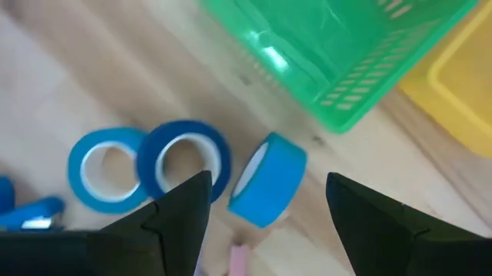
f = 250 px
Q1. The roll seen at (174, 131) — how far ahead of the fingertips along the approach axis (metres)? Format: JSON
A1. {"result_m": 0.056}

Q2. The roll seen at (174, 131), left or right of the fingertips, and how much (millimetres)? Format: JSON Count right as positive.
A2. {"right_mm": -57}

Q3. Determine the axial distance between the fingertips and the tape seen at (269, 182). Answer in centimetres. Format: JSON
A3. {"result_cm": 2.9}

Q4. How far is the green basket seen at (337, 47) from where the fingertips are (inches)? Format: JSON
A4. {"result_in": 5.4}

